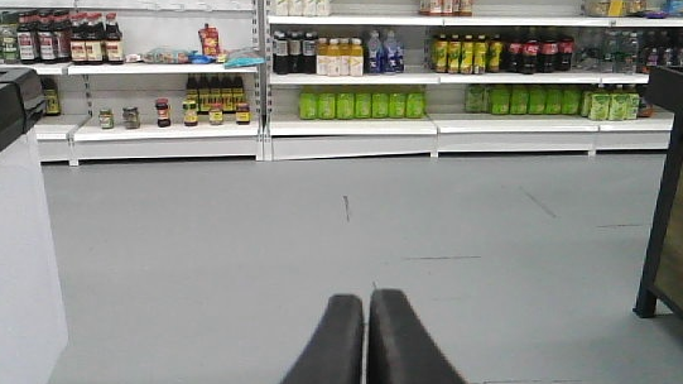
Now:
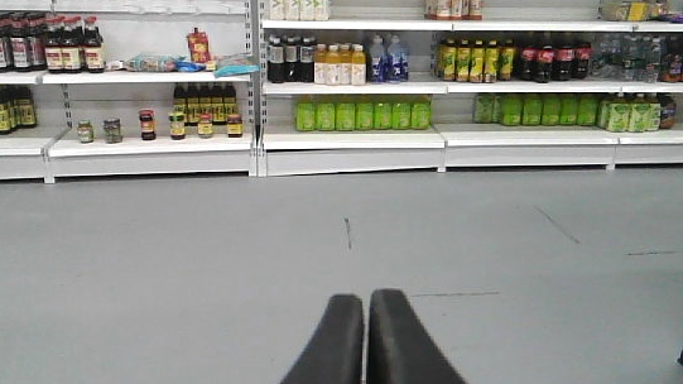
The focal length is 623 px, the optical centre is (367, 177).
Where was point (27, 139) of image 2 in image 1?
[52, 126]
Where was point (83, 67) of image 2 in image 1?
[105, 59]
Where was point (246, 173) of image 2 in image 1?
[254, 157]
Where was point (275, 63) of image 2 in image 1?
[280, 56]
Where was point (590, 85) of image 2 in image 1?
[572, 76]
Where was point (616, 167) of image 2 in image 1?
[597, 153]
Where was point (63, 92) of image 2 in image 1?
[85, 83]
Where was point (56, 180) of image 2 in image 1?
[80, 162]
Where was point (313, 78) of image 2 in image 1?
[315, 70]
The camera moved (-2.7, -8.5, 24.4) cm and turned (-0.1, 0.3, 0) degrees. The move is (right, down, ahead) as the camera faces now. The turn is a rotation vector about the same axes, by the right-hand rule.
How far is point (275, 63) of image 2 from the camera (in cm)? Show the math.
In image 1: (280, 56)
Lens distortion: small
Corrected for the turn = (280, 56) rotated by (0.1, -0.3, 0) degrees = (277, 55)
Shift in y = 55 − 63 = -8 px, too small to triangulate
Estimated depth ≈ 291.9 cm
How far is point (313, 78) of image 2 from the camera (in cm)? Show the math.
In image 1: (315, 70)
Lens distortion: small
Corrected for the turn = (315, 70) rotated by (0.1, -0.3, 0) degrees = (312, 69)
Shift in y = 69 − 78 = -9 px, too small to triangulate
Estimated depth ≈ 297.3 cm
